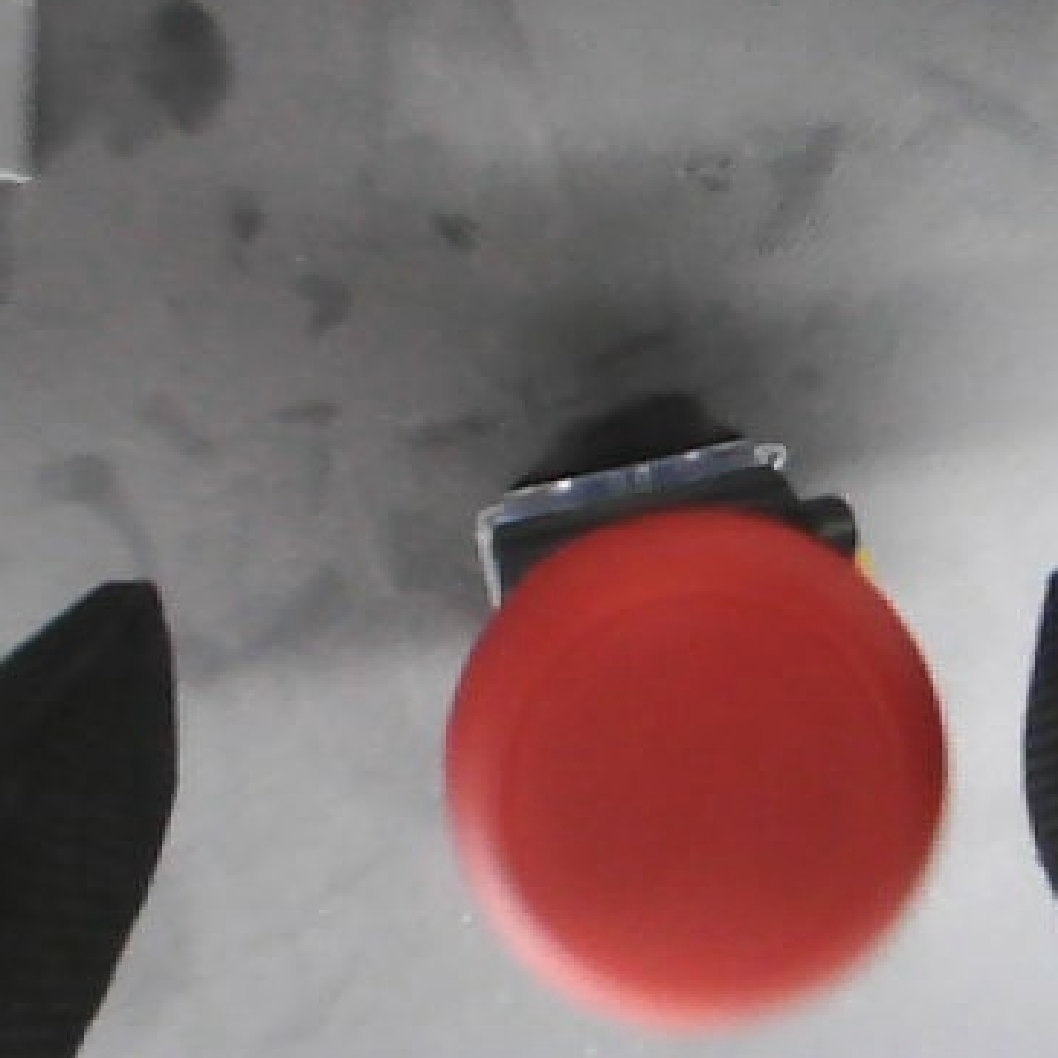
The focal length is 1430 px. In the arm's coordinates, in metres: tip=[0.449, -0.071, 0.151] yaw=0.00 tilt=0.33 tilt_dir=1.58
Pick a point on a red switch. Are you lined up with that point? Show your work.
Red switch: at (697, 746)
Where the gripper would land: (613, 674)
Offset right in the picture ≈ 0.007 m
Offset up in the picture ≈ -0.002 m
Picture right, in the arm's axes = (cos(yaw), sin(yaw)) = (cos(0.00), sin(0.00)) = (1.000, 0.000)
Picture up, in the arm's axes = (-sin(yaw), cos(yaw)) = (0.000, 1.000)
Move = offset right × picture right + offset up × picture up = 0.007 × (1.000, 0.000) + (-0.002) × (0.000, 1.000) = (0.007, -0.002) m
Target = tip + move = (0.449, -0.071) + (0.007, -0.002) = (0.456, -0.073) m
Length of the move = √(0.007² + (-0.002)²) = 0.007 m
Lined up (within 0.02 m)? 0.007 < 0.02, so yes
